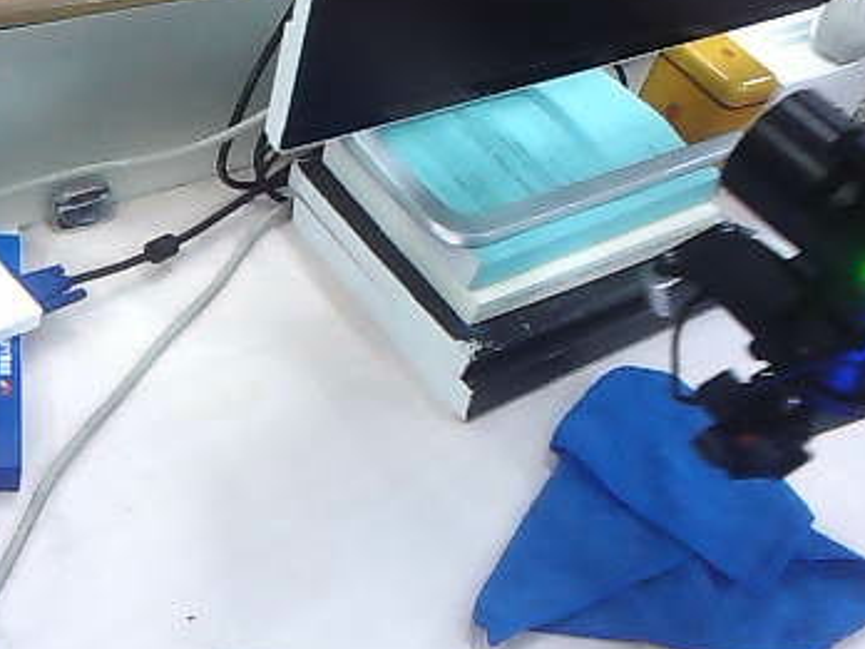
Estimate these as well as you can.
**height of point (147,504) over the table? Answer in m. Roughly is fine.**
It's 0.00 metres up.

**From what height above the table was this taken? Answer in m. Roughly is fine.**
It's 0.56 metres up.

